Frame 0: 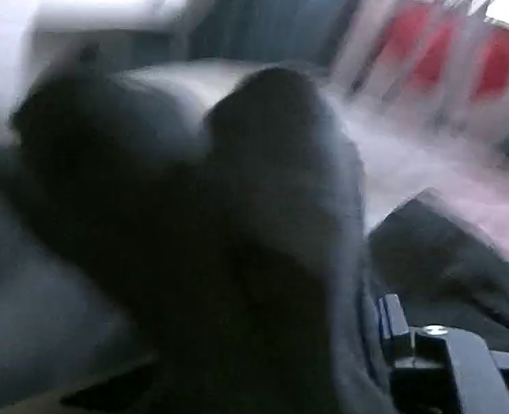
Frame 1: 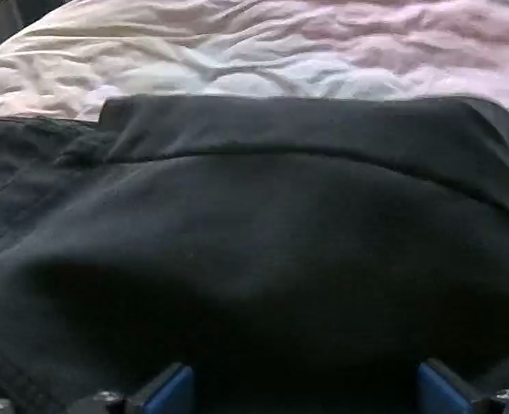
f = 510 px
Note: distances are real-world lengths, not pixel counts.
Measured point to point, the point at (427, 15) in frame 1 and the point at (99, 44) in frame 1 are 35 centimeters apart.
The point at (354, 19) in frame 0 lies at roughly 113 centimeters from the camera.
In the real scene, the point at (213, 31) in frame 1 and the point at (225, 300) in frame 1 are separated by 45 centimeters, point to point.
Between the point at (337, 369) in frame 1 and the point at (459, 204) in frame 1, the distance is 7 centimeters.
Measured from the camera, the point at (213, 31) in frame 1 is 54 centimeters away.
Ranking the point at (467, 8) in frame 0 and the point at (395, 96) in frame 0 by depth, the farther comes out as the point at (395, 96) in frame 0.
